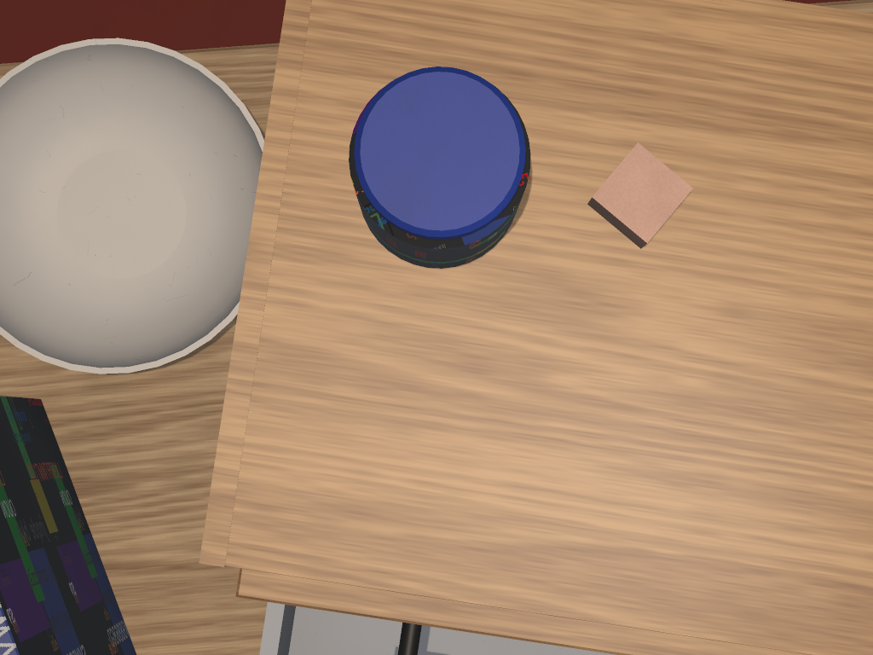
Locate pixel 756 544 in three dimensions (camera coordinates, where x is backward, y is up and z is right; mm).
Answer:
(-882, -82, 120)

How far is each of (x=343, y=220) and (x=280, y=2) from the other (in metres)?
1.211

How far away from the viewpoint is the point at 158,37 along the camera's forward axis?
81.38 inches

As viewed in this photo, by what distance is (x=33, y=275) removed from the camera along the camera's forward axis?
1189 millimetres

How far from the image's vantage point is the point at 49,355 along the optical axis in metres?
1.151

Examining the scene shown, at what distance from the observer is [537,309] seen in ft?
2.907

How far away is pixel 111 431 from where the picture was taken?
119.5cm

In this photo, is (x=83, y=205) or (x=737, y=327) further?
(x=83, y=205)

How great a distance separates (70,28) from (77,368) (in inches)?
38.34

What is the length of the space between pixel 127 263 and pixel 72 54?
0.111 metres

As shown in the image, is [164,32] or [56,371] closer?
[56,371]

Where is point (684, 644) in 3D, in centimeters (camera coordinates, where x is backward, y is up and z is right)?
(-89.2, -12.0, 9.4)

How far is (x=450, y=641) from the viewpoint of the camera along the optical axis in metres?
1.178

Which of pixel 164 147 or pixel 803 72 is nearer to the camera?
pixel 803 72

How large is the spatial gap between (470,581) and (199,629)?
342 millimetres

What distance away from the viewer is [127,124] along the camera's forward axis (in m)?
1.197

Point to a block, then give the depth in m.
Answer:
(639, 195), 0.861 m

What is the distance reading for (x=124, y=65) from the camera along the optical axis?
1175 mm
